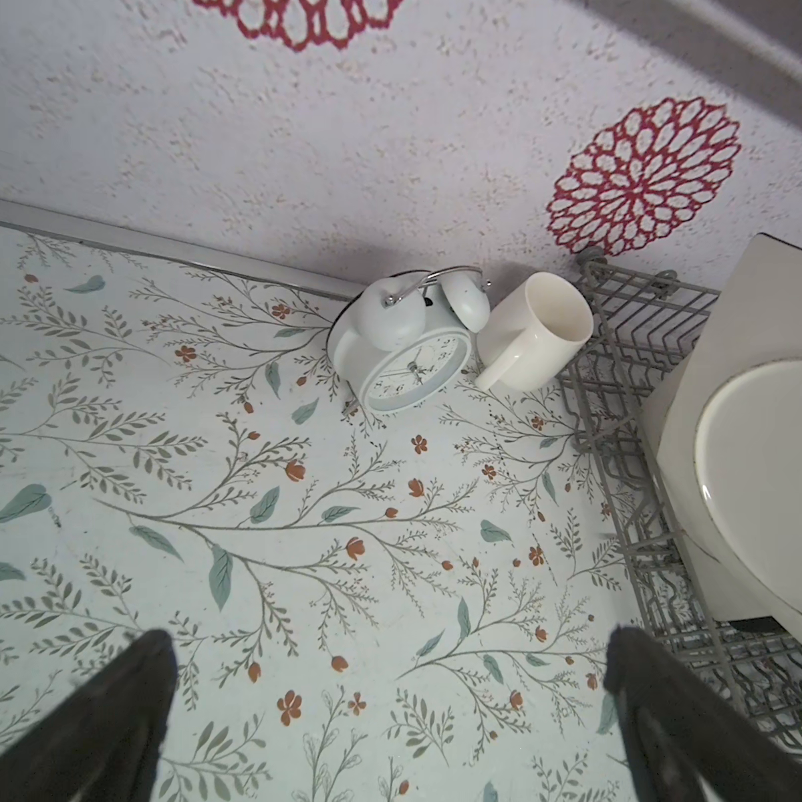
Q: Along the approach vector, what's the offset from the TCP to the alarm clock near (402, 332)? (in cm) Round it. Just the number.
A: 21
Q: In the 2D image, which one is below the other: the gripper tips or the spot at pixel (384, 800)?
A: the spot at pixel (384, 800)
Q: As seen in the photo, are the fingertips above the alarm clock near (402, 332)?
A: no
